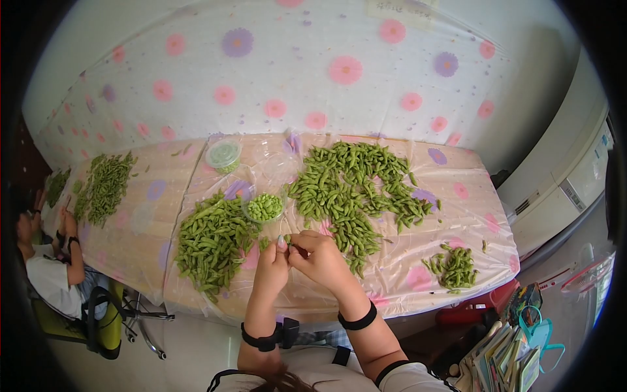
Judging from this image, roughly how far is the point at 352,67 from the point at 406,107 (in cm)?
24.0

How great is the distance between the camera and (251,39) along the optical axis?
16.06 inches

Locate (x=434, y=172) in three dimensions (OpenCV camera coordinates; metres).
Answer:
(0.434, -0.082, 0.644)

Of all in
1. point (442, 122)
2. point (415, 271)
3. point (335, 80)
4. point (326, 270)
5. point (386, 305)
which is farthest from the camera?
point (442, 122)

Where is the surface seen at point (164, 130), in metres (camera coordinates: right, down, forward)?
(-0.643, -0.273, 0.641)

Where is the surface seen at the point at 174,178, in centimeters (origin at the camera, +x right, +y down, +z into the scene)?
(-49.4, -5.6, 57.6)

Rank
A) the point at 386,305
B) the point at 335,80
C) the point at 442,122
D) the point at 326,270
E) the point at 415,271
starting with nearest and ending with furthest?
1. the point at 326,270
2. the point at 386,305
3. the point at 415,271
4. the point at 335,80
5. the point at 442,122

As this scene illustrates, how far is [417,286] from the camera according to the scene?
421mm

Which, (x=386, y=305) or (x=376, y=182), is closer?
(x=386, y=305)

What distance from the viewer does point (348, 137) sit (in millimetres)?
712

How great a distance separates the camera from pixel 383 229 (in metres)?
0.51

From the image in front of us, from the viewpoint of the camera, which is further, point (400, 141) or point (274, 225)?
point (400, 141)

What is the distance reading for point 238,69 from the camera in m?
0.48

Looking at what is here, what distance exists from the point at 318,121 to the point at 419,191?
0.41m

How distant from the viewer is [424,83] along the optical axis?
1.687 ft

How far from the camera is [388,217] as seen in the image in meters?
0.53

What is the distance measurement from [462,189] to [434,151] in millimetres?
200

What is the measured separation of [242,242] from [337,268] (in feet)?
0.93

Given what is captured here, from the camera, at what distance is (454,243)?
49.2cm

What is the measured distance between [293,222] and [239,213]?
0.15m

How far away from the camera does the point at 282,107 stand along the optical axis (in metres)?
0.61

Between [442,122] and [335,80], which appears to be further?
[442,122]

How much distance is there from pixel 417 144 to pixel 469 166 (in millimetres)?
278
